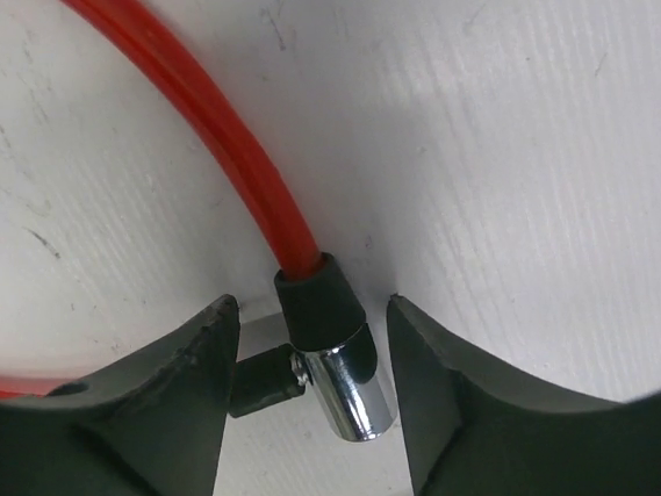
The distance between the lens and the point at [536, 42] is 12.0 centimetres.
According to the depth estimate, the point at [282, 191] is 13.0 centimetres from the camera.
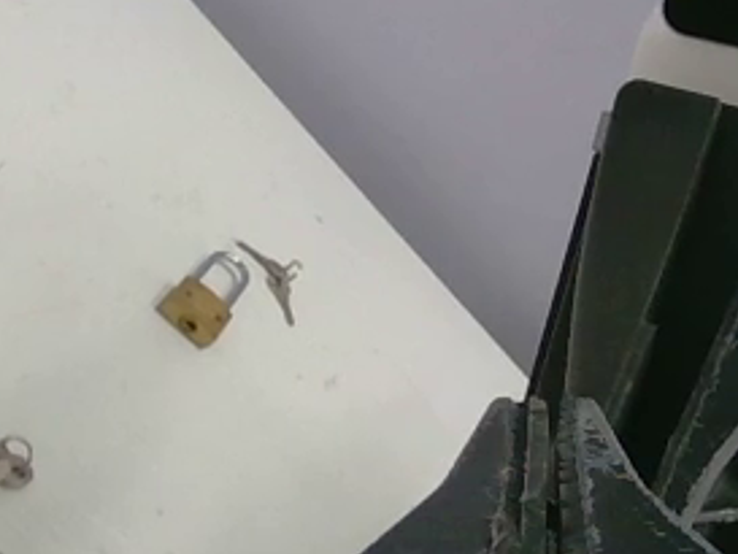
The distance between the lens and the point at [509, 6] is 73.7 centimetres.
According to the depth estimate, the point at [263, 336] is 57.3 centimetres from the camera.
